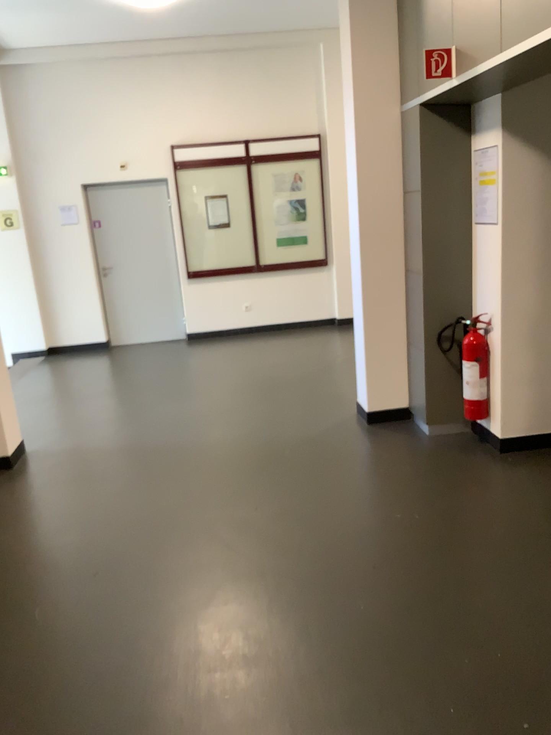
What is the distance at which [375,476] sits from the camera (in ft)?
11.8

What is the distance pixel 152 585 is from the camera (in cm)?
269

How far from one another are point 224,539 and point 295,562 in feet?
1.39

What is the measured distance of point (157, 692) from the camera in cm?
210

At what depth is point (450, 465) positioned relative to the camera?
144 inches

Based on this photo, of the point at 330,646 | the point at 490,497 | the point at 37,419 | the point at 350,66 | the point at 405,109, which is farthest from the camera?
the point at 37,419

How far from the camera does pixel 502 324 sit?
358cm

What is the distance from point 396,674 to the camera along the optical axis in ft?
6.84

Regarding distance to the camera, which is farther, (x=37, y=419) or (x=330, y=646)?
(x=37, y=419)

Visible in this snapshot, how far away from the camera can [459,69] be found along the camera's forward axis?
9.63ft

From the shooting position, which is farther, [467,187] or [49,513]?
[467,187]

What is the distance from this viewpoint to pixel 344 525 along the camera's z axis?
3.06 meters

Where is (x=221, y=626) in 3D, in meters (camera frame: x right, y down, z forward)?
(-0.21, 1.04, 2.40)

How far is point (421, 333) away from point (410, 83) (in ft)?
5.12

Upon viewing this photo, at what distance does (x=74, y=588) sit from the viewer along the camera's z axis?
2719 millimetres

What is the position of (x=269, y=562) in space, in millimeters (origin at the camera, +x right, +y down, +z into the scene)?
(-20, 921, 2795)

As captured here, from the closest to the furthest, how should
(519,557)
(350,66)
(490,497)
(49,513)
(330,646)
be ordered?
1. (330,646)
2. (519,557)
3. (490,497)
4. (49,513)
5. (350,66)

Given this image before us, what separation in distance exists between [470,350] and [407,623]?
2.04m

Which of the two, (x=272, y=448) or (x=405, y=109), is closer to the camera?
(x=405, y=109)

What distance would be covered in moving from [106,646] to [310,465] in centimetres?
177

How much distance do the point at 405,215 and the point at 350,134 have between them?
63cm

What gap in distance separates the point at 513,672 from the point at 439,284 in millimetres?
2480

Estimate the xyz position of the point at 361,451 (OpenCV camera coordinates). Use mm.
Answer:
(565, 591, 3988)
